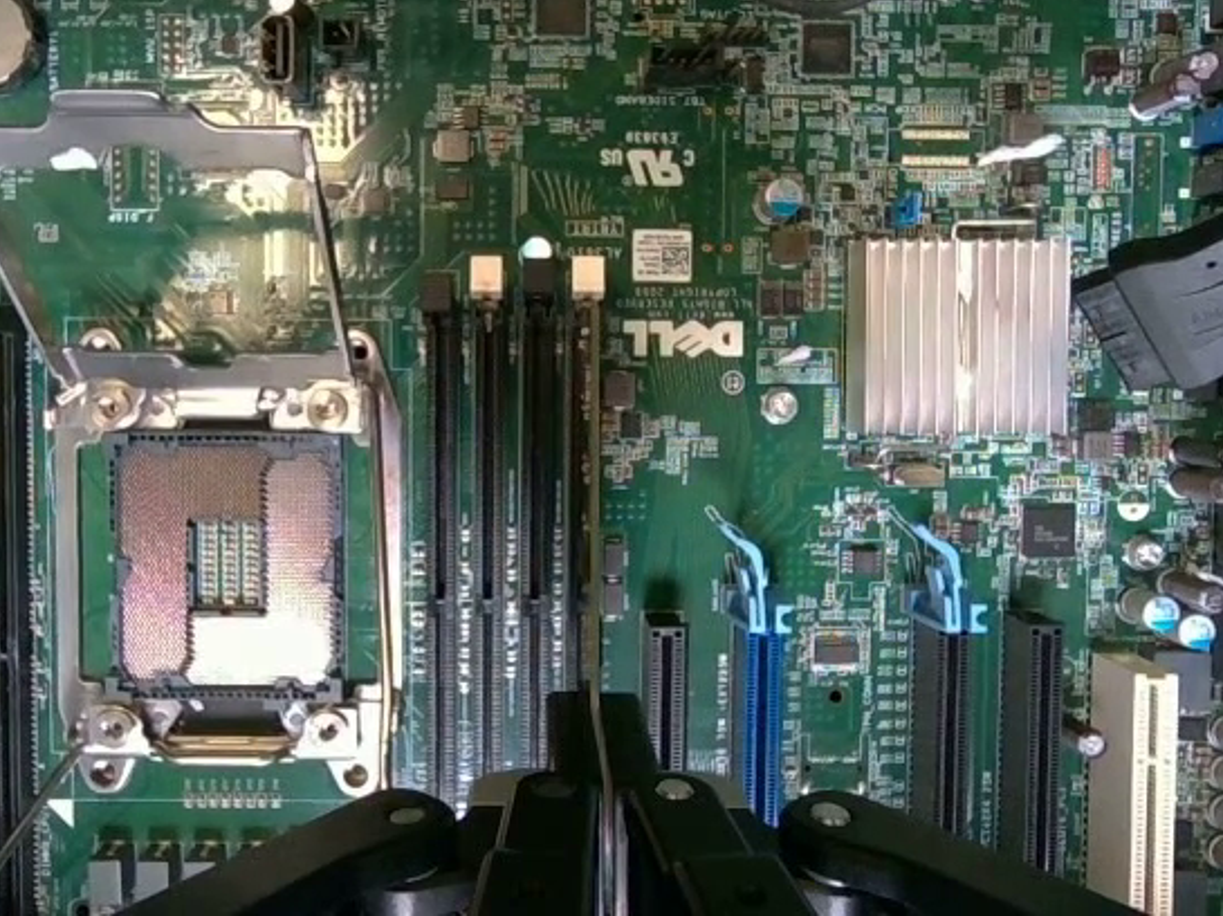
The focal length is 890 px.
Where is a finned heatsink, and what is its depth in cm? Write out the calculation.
Pixel: (959, 340)
Edge pixels: (847, 331), (1067, 331)
Apparent span = 1067 - 847 = 220 px
True span ≈ 4.5 cm
Depth = focal length · true span / apparent span = 890 · 4.5 / 220 = 18.2 cm
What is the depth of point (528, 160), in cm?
19.5
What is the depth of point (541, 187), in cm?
19.5
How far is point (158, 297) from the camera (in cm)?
19.5
